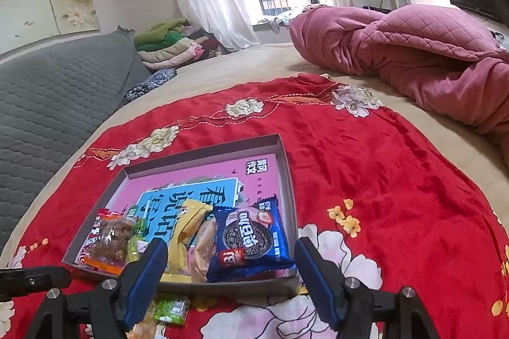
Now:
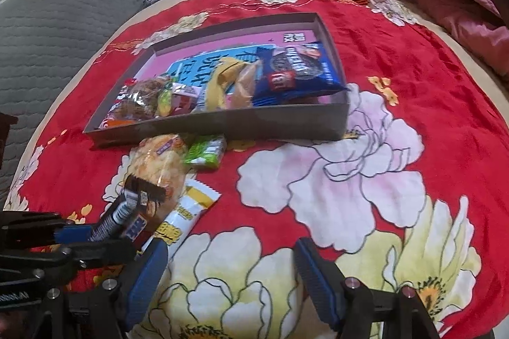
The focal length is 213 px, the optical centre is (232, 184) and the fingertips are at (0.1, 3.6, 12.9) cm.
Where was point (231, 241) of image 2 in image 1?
out of view
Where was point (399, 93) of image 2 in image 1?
[361, 217]
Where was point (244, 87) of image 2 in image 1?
[201, 255]
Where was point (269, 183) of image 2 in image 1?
out of view
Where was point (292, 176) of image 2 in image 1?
[248, 336]
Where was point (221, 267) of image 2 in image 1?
out of view
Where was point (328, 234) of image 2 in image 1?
out of view
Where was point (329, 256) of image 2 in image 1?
out of view
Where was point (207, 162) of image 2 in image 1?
[173, 322]
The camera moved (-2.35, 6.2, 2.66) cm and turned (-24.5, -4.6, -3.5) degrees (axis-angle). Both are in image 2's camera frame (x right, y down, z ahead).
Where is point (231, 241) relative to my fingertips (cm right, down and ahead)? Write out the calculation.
Same point in image 1: out of view, so can't triangulate
Depth: about 13.8 cm
Right of the camera = (x - centre x) * depth / focal length = (231 - 232) * 13.8 / 213 = -0.1 cm
Down from the camera = (y - centre y) * depth / focal length = (241 - 184) * 13.8 / 213 = 3.7 cm
From the fingertips = (right, down, depth) - fingertips = (-0.1, 3.7, 13.8) - (0.1, 3.6, 12.9) = (-0.2, 0.1, 0.9) cm
If I closed now, would that point be between the fingertips? maybe
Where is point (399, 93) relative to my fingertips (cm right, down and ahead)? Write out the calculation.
Same point in image 1: (361, 217)
Lens distortion: too large to triangulate
Depth: about 16.2 cm
Right of the camera: about 18.2 cm
Down from the camera: about -10.0 cm
From the fingertips = (right, down, depth) - fingertips = (18.2, -10.0, 16.2) - (0.1, 3.6, 12.9) = (18.1, -13.6, 3.3) cm
If I closed now, would that point be between the fingertips? no
